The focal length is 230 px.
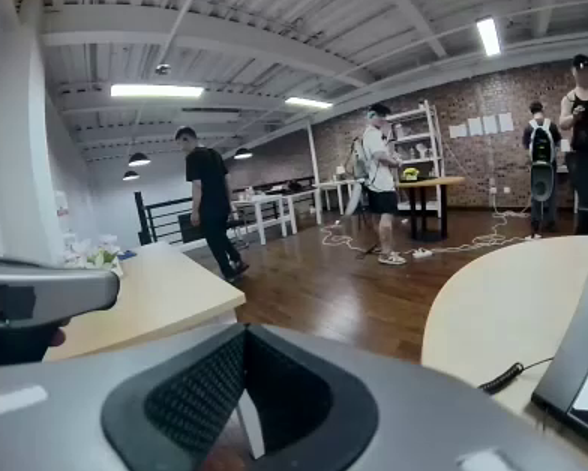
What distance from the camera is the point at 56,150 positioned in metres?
1.90

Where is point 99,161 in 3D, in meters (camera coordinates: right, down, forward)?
(-4.427, -1.674, 3.837)

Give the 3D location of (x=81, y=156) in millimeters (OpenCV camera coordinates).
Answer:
(-4825, -1765, 3590)

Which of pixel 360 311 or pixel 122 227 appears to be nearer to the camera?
pixel 360 311

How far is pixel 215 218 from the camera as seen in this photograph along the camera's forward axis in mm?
2081

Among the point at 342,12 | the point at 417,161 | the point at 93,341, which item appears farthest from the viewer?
the point at 417,161

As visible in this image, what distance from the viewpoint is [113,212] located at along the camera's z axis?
4234 millimetres

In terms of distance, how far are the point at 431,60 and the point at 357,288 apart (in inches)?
176.97

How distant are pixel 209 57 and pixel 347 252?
330.4 cm

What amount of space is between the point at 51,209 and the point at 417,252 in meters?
3.42

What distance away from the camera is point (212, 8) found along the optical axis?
5.163 ft

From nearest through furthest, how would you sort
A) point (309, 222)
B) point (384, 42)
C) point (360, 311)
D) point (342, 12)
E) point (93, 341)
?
point (93, 341), point (360, 311), point (342, 12), point (384, 42), point (309, 222)

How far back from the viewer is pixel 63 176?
7.116ft

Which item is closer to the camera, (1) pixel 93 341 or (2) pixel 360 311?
(1) pixel 93 341

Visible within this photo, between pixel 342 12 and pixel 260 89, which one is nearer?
pixel 342 12

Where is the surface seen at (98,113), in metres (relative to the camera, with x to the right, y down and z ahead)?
(-3.629, -2.304, 2.897)

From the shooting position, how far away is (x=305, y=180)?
5.80 meters

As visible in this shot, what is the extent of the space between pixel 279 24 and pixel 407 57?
2616 millimetres

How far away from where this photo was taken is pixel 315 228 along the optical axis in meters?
4.30

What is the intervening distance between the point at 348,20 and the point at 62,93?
4.26 metres

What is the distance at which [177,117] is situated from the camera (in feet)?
12.39

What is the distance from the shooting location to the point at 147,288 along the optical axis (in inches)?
23.48

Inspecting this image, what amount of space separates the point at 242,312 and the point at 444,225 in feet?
8.62
